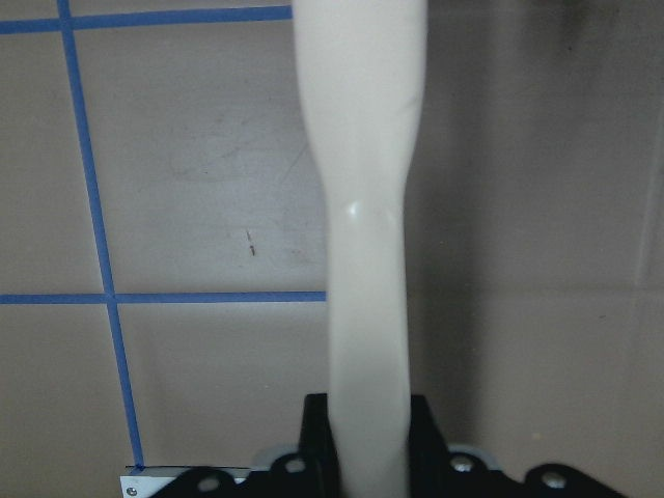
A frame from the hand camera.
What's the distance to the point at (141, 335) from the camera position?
approximately 46.3 centimetres
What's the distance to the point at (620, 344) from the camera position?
approximately 43.9 centimetres
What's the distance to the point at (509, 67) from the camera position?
approximately 38.0 centimetres
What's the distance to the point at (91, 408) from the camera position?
approximately 48.8 centimetres
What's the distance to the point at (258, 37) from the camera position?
approximately 38.4 centimetres
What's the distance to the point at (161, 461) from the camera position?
approximately 50.1 centimetres
